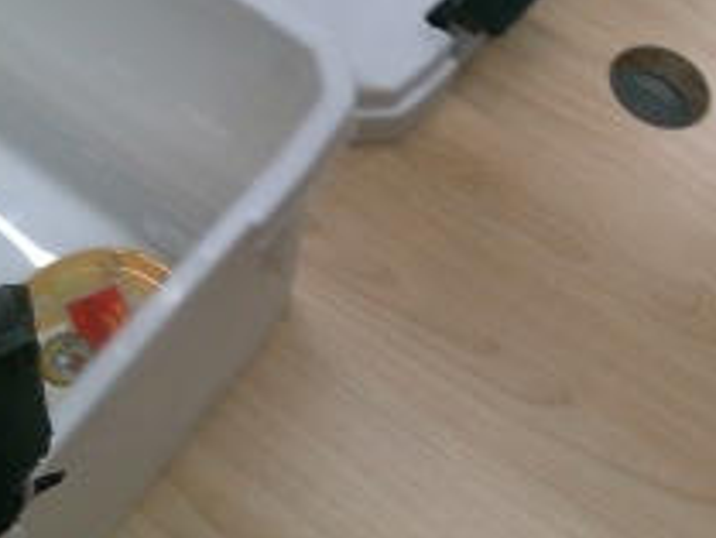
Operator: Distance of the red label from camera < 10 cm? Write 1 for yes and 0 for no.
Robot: 0
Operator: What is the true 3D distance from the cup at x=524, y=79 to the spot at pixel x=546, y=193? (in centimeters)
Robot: no cup in view
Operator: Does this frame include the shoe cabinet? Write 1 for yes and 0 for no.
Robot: 0
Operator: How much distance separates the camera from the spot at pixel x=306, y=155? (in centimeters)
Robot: 16.8
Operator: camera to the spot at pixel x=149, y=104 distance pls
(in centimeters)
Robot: 24.8
